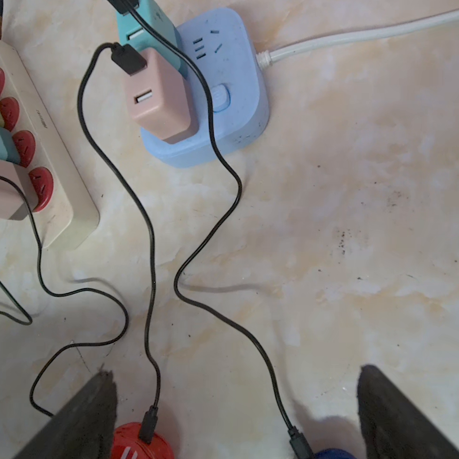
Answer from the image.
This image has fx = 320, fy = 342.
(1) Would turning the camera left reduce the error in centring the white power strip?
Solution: yes
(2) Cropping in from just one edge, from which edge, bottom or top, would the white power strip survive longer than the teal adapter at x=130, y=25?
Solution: top
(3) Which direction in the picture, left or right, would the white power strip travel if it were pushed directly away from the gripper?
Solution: left
